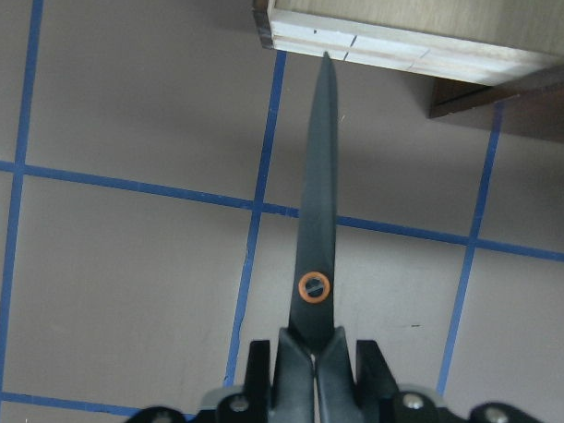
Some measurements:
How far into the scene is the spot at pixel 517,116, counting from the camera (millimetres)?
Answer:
Depth: 374 mm.
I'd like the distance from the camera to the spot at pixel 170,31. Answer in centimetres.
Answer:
Approximately 42.0 cm.
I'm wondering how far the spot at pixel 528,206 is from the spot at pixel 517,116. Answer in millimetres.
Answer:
Looks like 142 mm.
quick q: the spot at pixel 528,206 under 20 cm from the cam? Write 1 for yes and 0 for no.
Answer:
0
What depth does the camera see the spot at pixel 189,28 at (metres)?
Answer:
I'd estimate 0.421 m.
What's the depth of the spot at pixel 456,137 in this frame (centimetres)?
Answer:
45.7 cm from the camera.
